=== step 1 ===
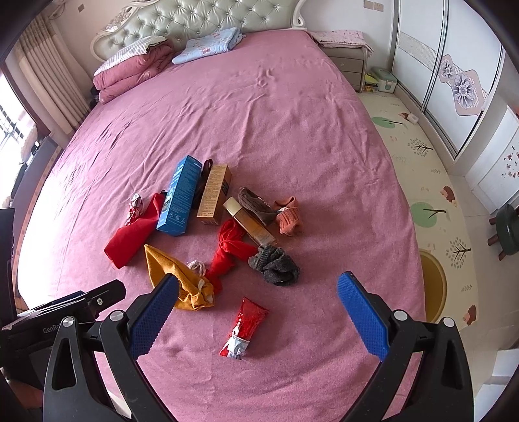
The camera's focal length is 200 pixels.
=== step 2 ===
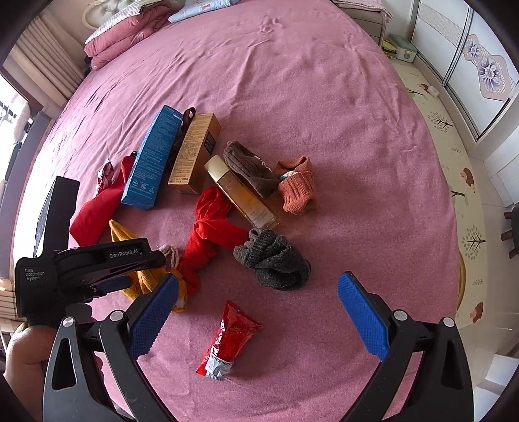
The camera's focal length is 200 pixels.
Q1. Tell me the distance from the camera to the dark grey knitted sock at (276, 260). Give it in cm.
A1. 17.6 centimetres

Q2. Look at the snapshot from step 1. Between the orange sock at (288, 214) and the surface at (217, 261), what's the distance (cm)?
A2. 14.2 centimetres

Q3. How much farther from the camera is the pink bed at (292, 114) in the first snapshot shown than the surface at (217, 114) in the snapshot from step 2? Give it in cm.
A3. 18.8 centimetres

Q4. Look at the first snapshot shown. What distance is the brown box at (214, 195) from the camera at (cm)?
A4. 37.8 centimetres

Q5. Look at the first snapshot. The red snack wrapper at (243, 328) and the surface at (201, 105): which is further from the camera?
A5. The surface at (201, 105)

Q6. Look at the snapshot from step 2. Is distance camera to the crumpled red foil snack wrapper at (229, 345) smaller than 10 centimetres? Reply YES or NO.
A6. NO

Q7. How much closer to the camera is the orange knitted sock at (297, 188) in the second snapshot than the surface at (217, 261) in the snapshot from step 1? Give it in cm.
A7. 12.4 centimetres

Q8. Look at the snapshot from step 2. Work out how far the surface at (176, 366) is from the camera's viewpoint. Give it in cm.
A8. 20.5 centimetres

